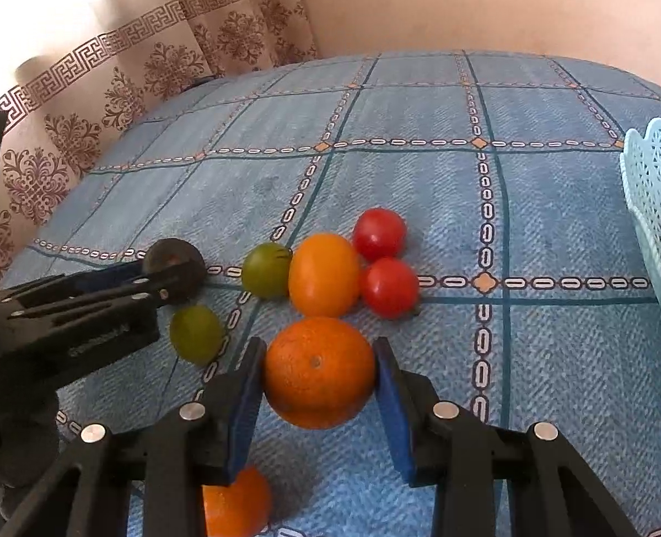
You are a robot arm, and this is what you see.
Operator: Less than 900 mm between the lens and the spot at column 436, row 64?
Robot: yes
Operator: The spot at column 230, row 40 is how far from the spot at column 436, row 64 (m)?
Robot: around 0.545 m
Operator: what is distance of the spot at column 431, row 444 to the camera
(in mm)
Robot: around 70 mm
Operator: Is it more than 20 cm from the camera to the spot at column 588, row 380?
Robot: no
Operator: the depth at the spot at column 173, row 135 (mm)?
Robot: around 361 mm
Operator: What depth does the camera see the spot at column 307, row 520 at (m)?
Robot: around 0.105 m
